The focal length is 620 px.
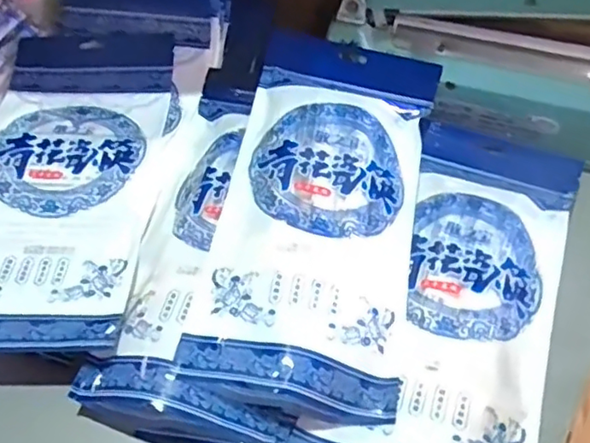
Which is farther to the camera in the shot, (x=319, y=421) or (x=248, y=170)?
(x=248, y=170)

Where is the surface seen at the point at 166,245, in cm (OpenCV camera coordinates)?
(-9.7, 1.8, 46.1)

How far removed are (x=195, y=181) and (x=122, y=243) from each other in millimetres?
78

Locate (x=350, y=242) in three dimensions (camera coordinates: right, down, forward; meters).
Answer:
(0.039, 0.015, 0.432)

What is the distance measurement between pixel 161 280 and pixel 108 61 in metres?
0.267

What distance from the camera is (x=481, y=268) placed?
436mm

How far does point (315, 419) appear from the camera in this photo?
1.264ft

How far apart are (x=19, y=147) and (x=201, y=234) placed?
18.8 centimetres

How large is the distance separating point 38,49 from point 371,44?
31.7cm

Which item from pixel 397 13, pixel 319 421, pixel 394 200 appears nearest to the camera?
pixel 319 421

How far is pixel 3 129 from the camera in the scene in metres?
0.527

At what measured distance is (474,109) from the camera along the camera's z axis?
21.05 inches

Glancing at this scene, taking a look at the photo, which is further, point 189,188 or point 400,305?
point 189,188

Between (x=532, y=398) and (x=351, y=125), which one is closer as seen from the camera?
(x=532, y=398)

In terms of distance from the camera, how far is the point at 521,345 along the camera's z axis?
41.7 centimetres

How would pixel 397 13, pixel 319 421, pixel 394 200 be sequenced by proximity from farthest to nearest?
pixel 397 13, pixel 394 200, pixel 319 421

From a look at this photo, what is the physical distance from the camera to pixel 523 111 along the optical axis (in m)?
0.523

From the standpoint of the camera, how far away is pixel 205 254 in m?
0.438

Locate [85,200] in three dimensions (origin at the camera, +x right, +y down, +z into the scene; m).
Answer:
(-0.167, -0.017, 0.490)

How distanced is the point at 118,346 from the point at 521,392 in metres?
0.263

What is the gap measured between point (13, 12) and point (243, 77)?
242 millimetres

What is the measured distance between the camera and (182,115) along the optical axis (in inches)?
21.94

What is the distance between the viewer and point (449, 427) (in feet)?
1.196
